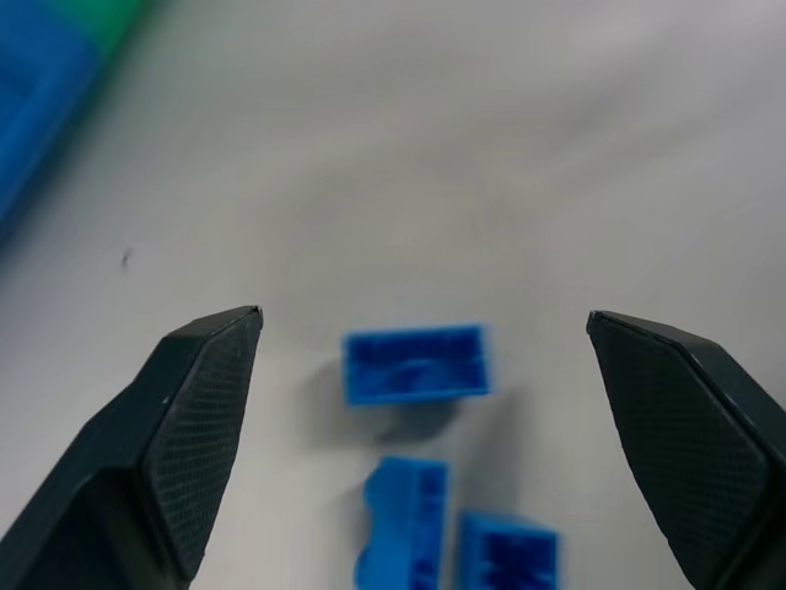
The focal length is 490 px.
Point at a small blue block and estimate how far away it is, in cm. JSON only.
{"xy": [506, 552], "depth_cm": 9.5}
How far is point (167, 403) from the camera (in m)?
0.063
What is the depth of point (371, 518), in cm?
10.7
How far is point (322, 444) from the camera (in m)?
0.113
